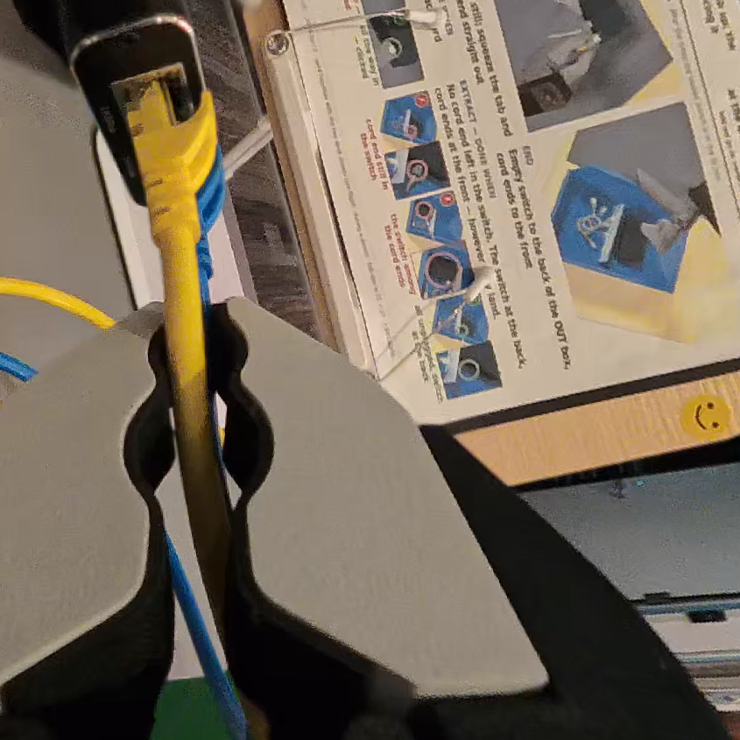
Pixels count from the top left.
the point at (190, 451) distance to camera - 10 centimeters
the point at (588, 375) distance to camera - 42 centimeters
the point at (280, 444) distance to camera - 9 centimeters
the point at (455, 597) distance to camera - 8 centimeters
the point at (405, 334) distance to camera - 40 centimeters
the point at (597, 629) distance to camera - 8 centimeters
